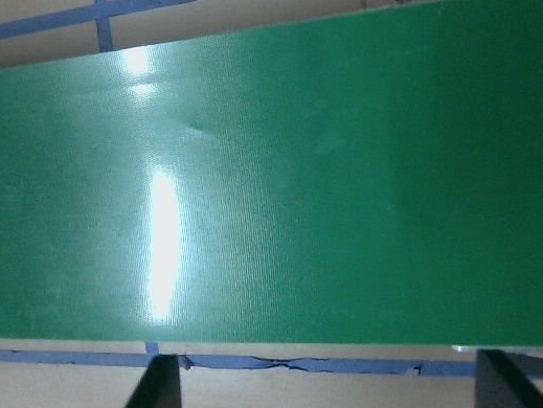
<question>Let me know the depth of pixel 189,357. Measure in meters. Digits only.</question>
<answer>0.338</answer>
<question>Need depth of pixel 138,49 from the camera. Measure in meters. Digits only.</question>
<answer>0.232</answer>
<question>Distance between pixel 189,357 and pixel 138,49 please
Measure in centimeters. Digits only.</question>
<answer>20.8</answer>
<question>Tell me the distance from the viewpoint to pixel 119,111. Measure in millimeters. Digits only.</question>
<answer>241</answer>
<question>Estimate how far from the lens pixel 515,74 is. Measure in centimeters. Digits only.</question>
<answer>18.9</answer>
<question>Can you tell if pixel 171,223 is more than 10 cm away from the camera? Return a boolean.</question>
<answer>True</answer>
